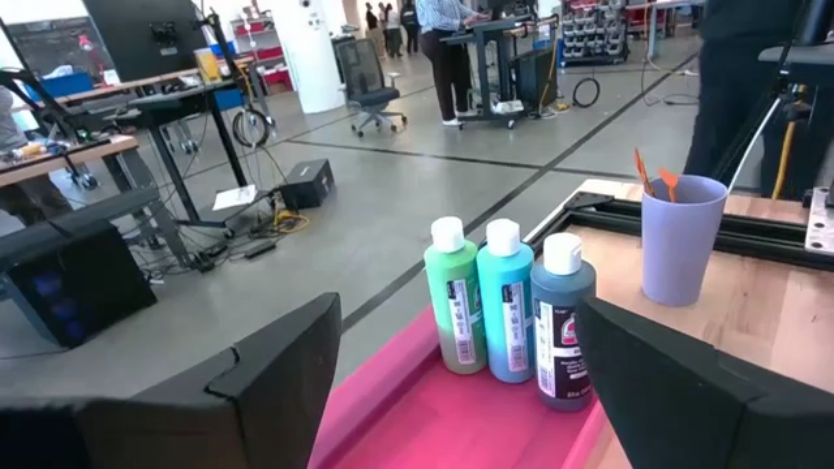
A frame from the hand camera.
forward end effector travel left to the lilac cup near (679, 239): 0.306 meters
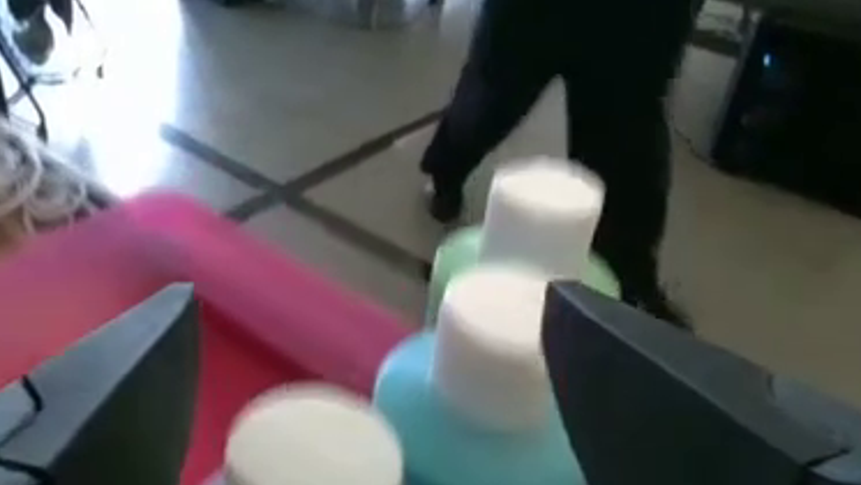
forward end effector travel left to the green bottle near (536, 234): 0.069 meters
